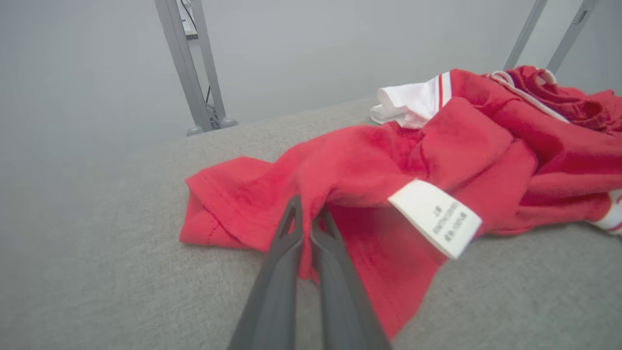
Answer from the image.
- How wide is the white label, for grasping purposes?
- 33 mm.
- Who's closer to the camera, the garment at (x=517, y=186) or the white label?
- The white label.
